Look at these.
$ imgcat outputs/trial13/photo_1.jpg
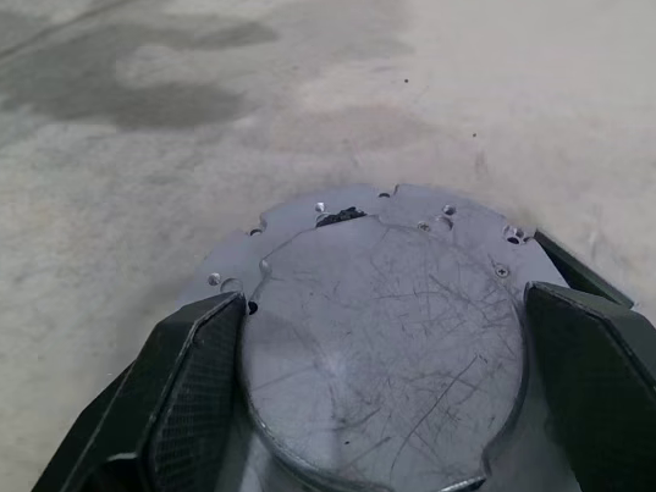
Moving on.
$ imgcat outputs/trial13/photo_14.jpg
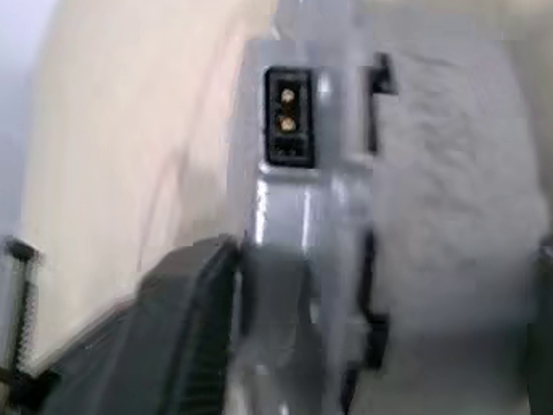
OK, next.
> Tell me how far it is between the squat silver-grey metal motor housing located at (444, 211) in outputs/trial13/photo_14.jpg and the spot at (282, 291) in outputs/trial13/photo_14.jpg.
0.027 meters
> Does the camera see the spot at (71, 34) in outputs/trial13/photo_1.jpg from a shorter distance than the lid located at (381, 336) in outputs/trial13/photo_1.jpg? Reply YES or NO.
NO
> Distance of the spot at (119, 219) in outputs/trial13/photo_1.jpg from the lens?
0.165 meters
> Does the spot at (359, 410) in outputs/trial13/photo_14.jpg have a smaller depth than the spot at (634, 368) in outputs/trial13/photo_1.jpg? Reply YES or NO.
NO
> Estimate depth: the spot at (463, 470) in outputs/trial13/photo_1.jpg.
0.078 meters
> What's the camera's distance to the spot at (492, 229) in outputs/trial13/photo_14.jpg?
0.087 meters
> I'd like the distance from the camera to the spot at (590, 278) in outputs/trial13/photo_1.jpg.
0.113 meters
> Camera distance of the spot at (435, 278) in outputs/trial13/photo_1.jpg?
0.103 meters
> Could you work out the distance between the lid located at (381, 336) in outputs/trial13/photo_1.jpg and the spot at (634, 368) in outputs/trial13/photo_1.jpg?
0.044 meters
